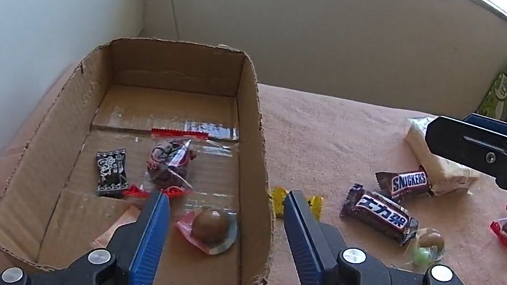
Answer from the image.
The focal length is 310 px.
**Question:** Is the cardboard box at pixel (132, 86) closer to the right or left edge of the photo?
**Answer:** left

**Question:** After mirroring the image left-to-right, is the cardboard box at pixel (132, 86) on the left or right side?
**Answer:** right

